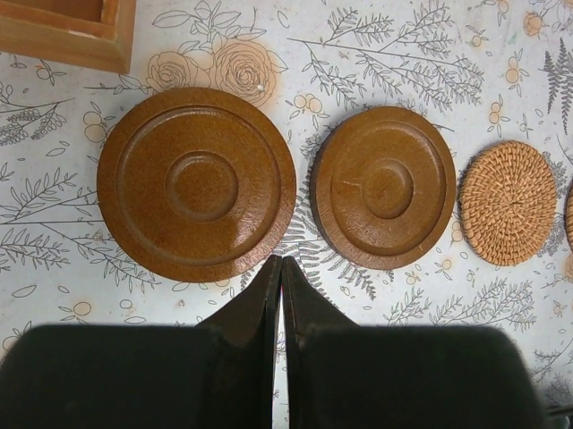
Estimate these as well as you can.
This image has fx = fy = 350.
<question>Out of the point at (392, 63) and the point at (196, 223), which is closer in?</question>
<answer>point at (196, 223)</answer>
<question>Find the distance between the point at (92, 115) and the camera. (Unit: inches) Leave out the unit.</question>
<answer>7.2</answer>
<question>ok so the point at (255, 58) and the point at (39, 69), which one is further away from the camera in this shot</question>
<answer>point at (255, 58)</answer>
<question>Estimate the distance from the camera to the point at (274, 252). (Unit: inches) Leave out the unit.</question>
<answer>8.8</answer>
<question>What's the distance to the point at (163, 303) from the camera position, in inches? Leave out the unit.</question>
<answer>8.1</answer>
<question>So how far is the point at (92, 115) from the point at (196, 223), in inches? Leave out the unit.</question>
<answer>3.1</answer>
<question>I want to know how far the point at (274, 252) is from the point at (163, 303). (Unit: inches) Leave out the unit.</question>
<answer>2.9</answer>
